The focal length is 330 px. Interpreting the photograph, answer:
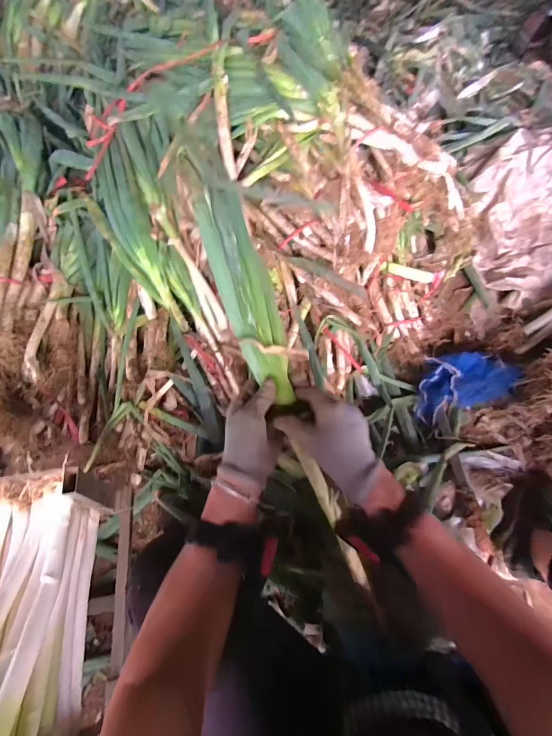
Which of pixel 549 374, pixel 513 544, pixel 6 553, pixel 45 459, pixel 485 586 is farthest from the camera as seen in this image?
pixel 45 459

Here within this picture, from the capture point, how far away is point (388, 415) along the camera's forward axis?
2.616ft

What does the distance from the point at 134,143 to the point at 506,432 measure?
3.794ft

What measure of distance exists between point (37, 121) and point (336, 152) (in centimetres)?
83.6

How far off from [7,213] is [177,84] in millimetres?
520

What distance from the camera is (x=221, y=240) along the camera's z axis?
1.328 feet

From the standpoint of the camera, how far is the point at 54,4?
106.2cm

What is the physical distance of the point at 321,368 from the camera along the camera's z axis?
0.788 meters

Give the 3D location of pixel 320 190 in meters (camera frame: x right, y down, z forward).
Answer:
(0.102, -0.408, 0.761)

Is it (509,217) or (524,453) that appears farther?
(509,217)

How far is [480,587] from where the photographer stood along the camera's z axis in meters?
0.278

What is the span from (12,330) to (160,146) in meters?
0.547

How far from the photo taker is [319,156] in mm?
790

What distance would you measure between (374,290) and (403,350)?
18.2cm

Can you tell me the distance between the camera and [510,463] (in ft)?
2.595

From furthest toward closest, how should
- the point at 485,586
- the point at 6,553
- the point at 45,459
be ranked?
the point at 45,459
the point at 6,553
the point at 485,586

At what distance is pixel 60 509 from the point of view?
0.504 m

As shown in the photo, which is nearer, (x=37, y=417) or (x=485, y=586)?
(x=485, y=586)

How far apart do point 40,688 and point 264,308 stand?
21.46 inches

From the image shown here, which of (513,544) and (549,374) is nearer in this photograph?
(513,544)

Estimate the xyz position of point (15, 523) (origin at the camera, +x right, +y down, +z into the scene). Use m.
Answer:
(-0.404, 0.242, 0.514)

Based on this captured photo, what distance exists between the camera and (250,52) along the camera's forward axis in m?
0.834

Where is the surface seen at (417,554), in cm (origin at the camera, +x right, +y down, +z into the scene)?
(13.1, 17.4, 30.8)
